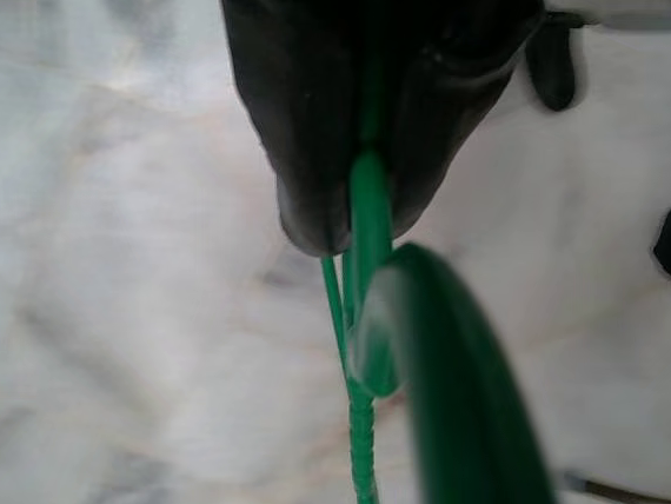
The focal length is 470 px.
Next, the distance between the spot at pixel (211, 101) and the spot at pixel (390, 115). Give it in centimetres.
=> around 61.7 centimeters
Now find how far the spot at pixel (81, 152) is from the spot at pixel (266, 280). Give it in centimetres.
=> around 30.3 centimeters
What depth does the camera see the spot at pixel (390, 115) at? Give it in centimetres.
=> around 6.3 centimeters
